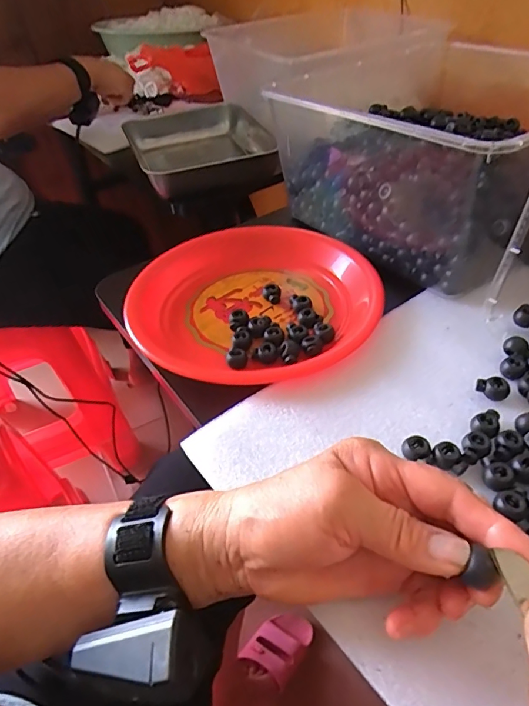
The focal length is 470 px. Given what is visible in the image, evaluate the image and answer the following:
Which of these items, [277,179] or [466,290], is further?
[277,179]

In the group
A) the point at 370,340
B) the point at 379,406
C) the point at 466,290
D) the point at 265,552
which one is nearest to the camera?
the point at 265,552

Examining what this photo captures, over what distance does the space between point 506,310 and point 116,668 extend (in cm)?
37.2

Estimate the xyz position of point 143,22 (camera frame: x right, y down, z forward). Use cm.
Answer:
(-29.3, -79.9, 113.8)

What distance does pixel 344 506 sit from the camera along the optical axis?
0.696 feet

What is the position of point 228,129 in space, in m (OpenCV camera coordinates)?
(-0.061, -0.384, 0.810)

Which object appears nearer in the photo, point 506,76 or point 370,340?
point 370,340

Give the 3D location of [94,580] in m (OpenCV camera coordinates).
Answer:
(-0.091, 0.122, 0.253)

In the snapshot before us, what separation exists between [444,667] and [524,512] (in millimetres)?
96

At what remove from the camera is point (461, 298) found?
436mm

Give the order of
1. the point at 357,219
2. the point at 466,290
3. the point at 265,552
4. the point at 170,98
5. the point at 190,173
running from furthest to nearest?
the point at 170,98, the point at 190,173, the point at 357,219, the point at 466,290, the point at 265,552

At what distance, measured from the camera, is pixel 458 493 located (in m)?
0.220

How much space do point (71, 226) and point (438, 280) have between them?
2.351 feet

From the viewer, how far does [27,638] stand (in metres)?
0.261

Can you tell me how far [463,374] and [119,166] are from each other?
1.079m

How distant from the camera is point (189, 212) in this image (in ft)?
2.161

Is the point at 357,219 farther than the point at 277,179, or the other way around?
the point at 277,179

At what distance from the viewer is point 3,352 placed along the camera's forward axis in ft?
3.020

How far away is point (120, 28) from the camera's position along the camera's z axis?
45.17 inches

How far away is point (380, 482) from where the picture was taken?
0.751 ft

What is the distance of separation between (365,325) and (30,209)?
0.733 meters

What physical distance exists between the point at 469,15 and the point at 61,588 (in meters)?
0.853

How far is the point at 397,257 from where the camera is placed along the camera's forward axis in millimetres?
460
